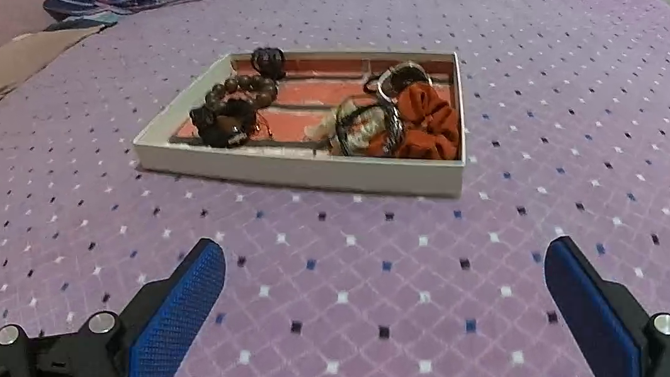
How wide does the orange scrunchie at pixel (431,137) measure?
5.3 cm
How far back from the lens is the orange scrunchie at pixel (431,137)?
33.2 cm
